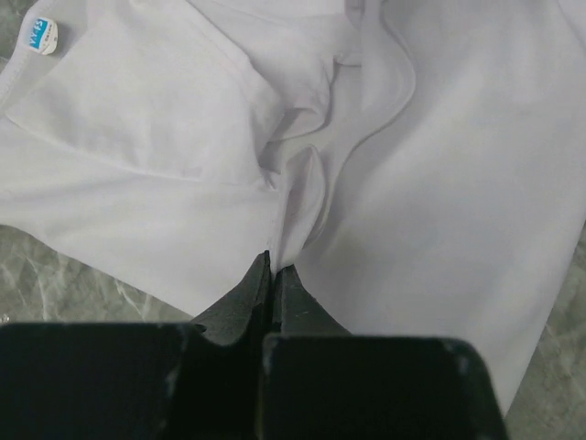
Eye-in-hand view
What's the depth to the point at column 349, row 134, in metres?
0.187

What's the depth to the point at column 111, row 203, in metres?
0.237

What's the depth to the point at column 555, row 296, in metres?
0.192

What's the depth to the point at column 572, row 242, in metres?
0.191

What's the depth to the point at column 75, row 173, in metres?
0.244

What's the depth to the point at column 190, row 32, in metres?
0.245

